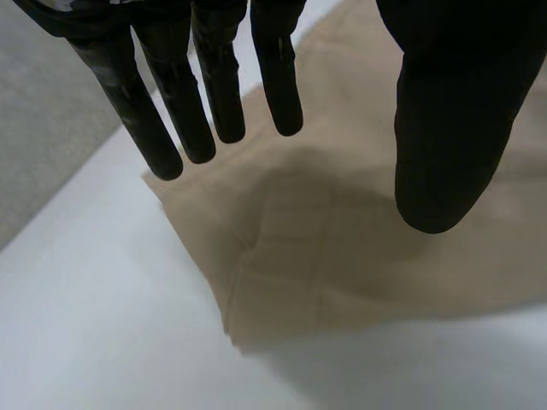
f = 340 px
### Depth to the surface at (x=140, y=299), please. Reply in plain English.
222 millimetres from the camera.

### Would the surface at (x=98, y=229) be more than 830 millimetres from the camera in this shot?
Nope

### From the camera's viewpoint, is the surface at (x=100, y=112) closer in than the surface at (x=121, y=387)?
Nope

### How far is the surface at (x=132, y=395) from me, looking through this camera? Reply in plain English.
I'd estimate 174 millimetres.

